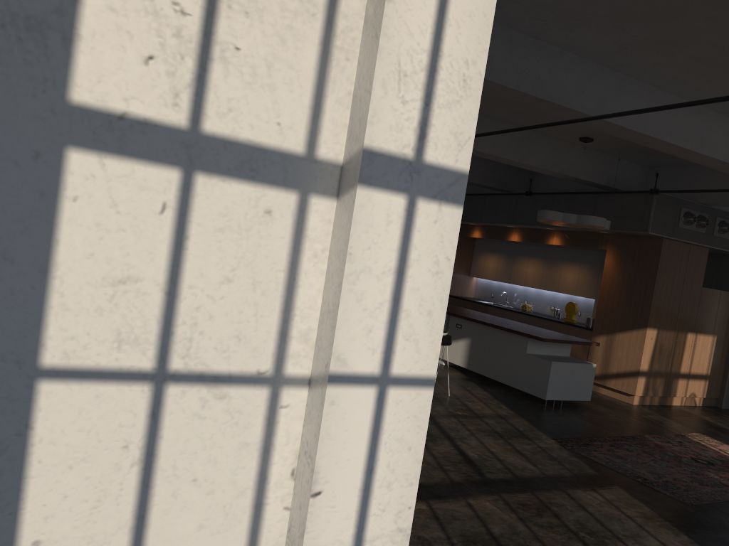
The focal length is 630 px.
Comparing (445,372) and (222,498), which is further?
(445,372)

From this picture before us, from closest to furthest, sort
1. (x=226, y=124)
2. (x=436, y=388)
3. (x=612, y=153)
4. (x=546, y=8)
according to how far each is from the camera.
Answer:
(x=226, y=124)
(x=546, y=8)
(x=436, y=388)
(x=612, y=153)

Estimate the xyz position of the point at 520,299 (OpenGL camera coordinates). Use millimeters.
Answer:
(2810, -282, -13760)

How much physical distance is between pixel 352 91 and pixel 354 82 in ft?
0.09

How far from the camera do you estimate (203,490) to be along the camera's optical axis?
1.95m

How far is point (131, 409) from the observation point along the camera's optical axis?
1812mm

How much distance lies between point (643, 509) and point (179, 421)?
4674 millimetres

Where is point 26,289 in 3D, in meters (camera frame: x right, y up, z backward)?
(-0.95, -0.01, -1.65)

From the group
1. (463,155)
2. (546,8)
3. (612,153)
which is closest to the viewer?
(463,155)

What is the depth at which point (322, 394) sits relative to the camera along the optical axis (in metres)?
1.98

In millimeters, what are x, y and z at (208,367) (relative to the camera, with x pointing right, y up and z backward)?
(-554, -244, -1906)

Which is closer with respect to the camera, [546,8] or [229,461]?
[229,461]

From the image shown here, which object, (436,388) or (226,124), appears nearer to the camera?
(226,124)

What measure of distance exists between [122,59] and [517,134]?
837cm

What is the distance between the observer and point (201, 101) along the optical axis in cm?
180

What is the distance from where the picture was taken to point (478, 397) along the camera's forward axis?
881 cm

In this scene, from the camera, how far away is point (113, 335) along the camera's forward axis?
1.76 meters

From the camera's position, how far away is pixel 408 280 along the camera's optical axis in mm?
2058

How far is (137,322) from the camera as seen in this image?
70.5 inches

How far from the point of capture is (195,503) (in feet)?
6.37

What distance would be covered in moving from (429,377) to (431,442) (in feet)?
14.3

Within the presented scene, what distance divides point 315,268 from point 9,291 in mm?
850

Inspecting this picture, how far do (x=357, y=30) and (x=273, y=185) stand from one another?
0.57 m
